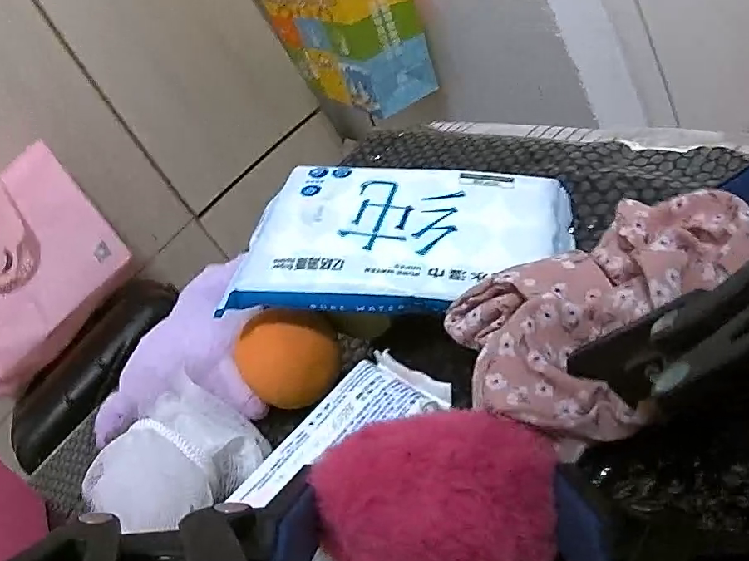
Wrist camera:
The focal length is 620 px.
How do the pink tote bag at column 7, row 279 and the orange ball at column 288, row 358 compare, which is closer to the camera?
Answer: the orange ball
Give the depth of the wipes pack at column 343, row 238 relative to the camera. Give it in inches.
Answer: 8.6 in or so.
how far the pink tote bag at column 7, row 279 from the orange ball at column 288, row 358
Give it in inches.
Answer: Looks like 30.8 in.
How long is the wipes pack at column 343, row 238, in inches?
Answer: I make the wipes pack at column 343, row 238 about 4.7 in.
